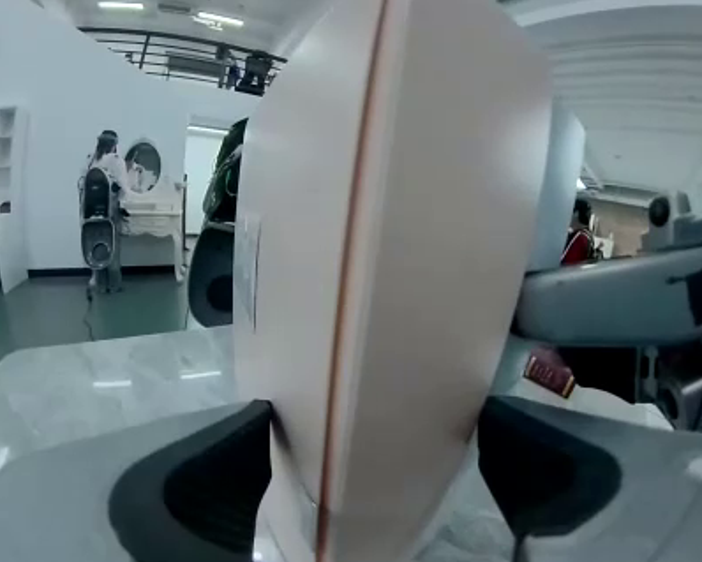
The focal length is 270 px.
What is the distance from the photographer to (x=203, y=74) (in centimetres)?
363.5

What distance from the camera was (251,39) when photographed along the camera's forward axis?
5436 mm

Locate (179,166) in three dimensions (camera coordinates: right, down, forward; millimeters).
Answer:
(-1994, -1289, 2658)

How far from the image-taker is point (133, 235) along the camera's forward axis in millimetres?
2367

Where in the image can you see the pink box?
(392, 268)

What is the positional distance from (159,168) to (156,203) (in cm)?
41.6

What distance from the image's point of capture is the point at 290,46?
16.741 ft

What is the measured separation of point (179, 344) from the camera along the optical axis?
458mm

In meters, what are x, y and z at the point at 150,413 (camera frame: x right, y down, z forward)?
(-0.272, 0.179, 0.299)

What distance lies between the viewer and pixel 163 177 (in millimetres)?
2569

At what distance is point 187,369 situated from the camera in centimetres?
40.1

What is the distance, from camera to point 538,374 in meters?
0.409

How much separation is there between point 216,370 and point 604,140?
4798 mm
